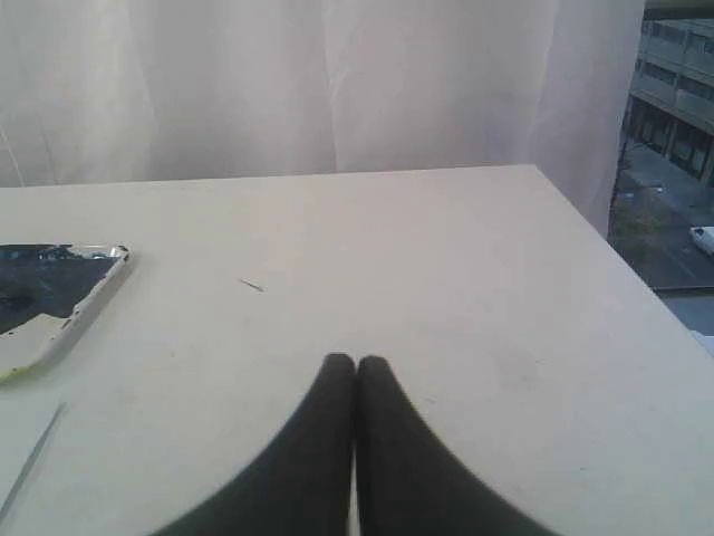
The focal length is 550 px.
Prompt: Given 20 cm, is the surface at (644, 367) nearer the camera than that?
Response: no

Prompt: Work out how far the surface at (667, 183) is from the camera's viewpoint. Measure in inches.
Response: 95 in

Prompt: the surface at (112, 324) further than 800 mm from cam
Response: no

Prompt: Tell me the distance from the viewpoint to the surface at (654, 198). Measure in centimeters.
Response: 229 cm

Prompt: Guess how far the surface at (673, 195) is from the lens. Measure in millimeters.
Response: 2297 mm

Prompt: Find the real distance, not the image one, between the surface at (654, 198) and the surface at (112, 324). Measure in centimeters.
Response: 233 cm

